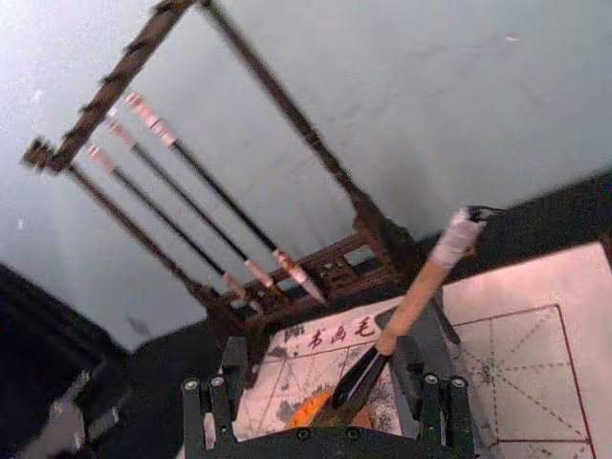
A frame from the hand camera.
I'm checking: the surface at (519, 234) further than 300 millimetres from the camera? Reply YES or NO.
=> YES
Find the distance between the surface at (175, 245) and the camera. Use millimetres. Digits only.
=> 640
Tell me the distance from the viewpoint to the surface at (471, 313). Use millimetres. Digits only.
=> 330
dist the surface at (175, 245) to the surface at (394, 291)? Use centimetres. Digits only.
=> 39.0
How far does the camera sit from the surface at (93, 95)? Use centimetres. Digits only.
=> 48.5
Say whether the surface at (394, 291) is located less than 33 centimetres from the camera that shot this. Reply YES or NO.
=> NO
